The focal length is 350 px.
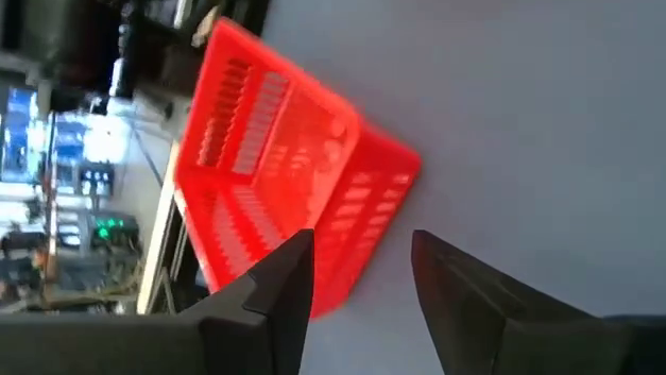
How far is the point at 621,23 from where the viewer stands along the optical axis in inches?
4.00

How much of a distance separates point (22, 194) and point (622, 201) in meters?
4.893

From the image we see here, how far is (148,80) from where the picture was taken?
0.885 feet

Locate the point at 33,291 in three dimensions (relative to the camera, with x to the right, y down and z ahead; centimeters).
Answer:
(-292.4, 101.7, 332.8)

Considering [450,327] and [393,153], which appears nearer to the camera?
[450,327]

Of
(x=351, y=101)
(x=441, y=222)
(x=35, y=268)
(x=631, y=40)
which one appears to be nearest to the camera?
(x=631, y=40)

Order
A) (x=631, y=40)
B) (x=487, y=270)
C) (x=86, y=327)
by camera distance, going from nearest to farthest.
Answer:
(x=86, y=327) → (x=487, y=270) → (x=631, y=40)

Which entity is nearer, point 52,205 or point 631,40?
point 631,40

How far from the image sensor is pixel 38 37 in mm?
216

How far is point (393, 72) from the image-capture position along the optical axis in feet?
0.556

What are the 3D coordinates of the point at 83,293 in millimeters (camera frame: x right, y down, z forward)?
(-2547, 1085, 3477)

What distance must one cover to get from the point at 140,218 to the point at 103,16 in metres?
3.951

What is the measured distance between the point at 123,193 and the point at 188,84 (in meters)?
4.733

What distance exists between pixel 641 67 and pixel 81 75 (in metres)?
0.296

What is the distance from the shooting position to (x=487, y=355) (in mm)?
65

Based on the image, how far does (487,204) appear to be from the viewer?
12.8 centimetres

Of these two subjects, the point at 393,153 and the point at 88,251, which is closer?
the point at 393,153

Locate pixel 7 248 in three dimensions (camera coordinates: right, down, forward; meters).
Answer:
(-3.294, 0.614, 3.462)

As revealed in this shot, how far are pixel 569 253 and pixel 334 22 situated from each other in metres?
0.177

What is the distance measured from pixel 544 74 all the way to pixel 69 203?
484.0 centimetres

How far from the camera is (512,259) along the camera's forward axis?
119 millimetres

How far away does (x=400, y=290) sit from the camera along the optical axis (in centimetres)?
15.4

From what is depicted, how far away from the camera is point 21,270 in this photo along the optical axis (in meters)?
3.396
